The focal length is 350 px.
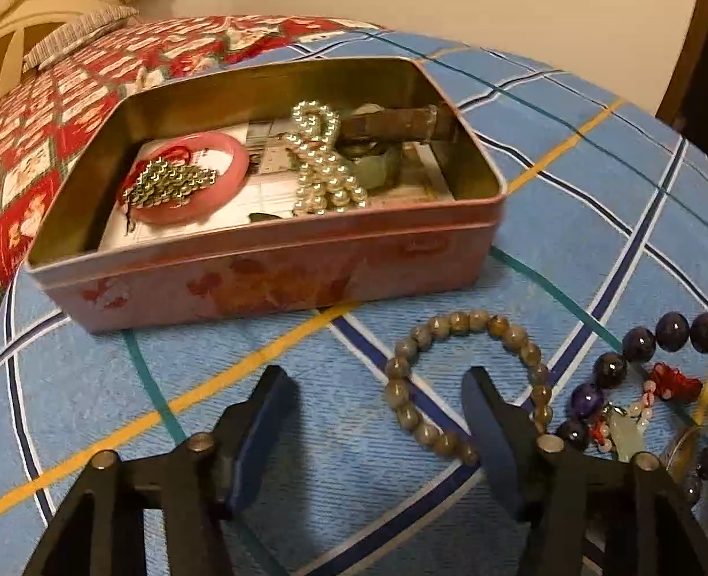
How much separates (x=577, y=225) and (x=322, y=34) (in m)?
0.41

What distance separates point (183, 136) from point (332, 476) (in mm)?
224

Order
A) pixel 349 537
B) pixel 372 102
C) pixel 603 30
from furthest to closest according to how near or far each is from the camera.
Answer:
1. pixel 603 30
2. pixel 372 102
3. pixel 349 537

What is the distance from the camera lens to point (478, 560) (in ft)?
0.27

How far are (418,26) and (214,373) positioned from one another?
1479mm

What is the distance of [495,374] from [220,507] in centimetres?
10.1

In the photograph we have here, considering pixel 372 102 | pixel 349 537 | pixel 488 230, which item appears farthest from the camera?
pixel 372 102

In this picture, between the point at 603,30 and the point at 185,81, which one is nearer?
the point at 185,81

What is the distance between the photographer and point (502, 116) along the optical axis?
0.22 m

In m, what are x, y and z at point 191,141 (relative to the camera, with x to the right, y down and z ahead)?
(-0.108, -0.095, 0.200)

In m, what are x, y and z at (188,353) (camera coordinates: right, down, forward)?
(-0.066, 0.026, 0.128)

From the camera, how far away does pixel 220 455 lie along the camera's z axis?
0.07 m

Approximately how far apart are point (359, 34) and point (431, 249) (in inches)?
12.69

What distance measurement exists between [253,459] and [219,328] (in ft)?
0.22

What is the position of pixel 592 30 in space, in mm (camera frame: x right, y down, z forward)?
(733, -807, 686)

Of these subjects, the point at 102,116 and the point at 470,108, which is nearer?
the point at 470,108

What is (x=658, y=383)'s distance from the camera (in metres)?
0.10

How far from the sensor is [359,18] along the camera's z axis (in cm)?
123.4

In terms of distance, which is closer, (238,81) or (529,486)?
(529,486)

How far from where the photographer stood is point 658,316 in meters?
0.12

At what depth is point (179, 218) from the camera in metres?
0.16

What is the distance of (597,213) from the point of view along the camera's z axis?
16.4 cm

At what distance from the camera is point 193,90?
0.606 feet
